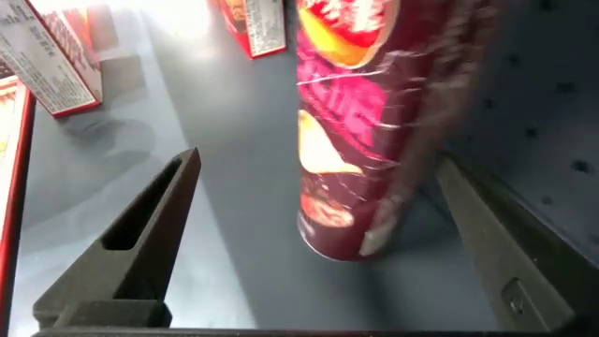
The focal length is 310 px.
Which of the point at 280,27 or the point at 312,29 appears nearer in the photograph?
the point at 312,29

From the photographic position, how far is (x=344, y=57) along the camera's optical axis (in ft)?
0.34

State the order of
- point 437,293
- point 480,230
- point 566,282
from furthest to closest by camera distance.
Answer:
1. point 437,293
2. point 480,230
3. point 566,282

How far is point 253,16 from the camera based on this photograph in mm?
331

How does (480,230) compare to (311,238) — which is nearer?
(480,230)

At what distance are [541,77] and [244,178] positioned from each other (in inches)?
8.42

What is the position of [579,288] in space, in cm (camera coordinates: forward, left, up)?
(6.5, -6.1, -2.6)

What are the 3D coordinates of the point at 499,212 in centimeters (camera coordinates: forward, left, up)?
(8.6, -5.8, -1.3)

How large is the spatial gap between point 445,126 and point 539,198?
0.278 feet

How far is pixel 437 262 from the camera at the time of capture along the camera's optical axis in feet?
0.72

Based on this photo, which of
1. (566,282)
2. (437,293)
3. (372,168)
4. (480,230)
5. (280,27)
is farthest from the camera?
(280,27)

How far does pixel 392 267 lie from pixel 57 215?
0.27m

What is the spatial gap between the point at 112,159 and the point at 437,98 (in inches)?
11.40

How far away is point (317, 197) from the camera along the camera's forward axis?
17.2cm

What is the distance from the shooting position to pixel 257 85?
0.36 m

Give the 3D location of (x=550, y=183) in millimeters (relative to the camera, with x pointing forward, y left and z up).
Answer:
(154, -130, -8)

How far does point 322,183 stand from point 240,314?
4.30 inches

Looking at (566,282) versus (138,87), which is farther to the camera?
(138,87)

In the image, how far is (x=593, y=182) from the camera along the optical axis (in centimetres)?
13.8

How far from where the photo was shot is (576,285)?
66 mm

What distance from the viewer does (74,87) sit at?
0.30m

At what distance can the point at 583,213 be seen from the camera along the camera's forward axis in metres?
0.15

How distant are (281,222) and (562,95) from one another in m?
0.19
